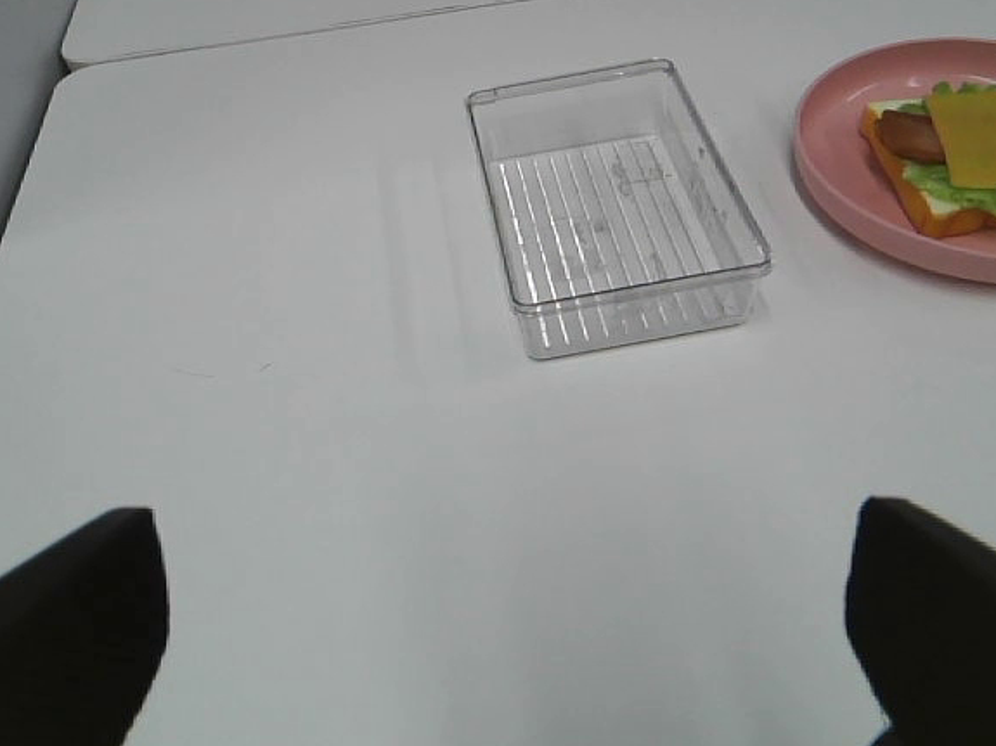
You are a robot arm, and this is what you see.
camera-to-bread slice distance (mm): 467
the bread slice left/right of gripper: right
